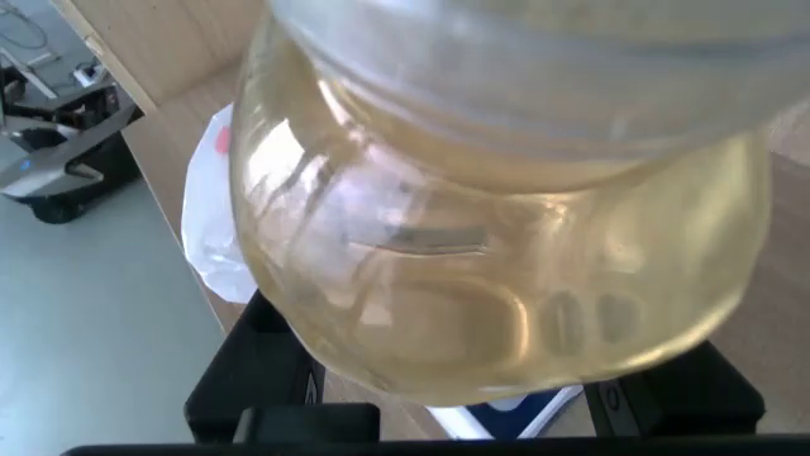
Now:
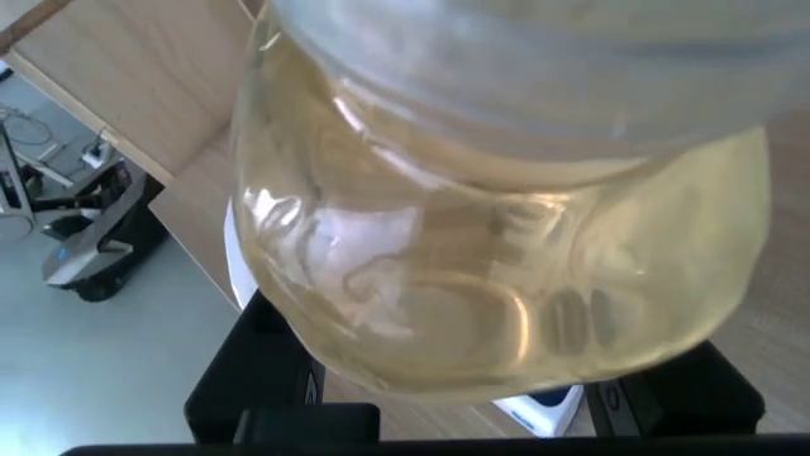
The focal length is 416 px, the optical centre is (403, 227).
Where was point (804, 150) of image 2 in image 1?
[804, 224]
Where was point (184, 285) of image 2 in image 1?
[148, 227]
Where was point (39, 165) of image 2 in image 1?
[26, 70]
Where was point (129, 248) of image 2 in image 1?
[99, 176]
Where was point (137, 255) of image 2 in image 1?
[106, 185]
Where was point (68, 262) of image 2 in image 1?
[30, 176]
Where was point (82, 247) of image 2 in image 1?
[49, 164]
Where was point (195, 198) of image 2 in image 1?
[173, 133]
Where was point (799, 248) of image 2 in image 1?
[779, 322]
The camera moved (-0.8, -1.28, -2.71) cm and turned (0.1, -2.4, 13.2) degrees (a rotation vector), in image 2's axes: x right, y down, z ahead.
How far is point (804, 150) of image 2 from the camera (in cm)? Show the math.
In image 1: (804, 224)
Lens distortion: small
Without the rotation = (804, 224) rotated by (-0.1, 2.4, -13.2) degrees = (827, 127)
Disparity in x = 827 − 804 = 23 px
Pixels from centre = 827 − 403 = 424 px
Depth = (focal length × move right − pixels from centre × move ahead) / disparity = (416 × (-0.8) − 424 × (-2.71)) / 23 = (-332.8 − (-1149.04)) / 23 = 816.24 / 23 = 35.5 cm
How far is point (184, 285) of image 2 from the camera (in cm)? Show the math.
In image 1: (148, 227)
Lens distortion: small
Without the rotation = (148, 227) rotated by (-0.1, 2.4, -13.2) degrees = (178, 283)
Disparity in x = 178 − 184 = -6 px, too small to triangulate
Depth ≈ 147.1 cm
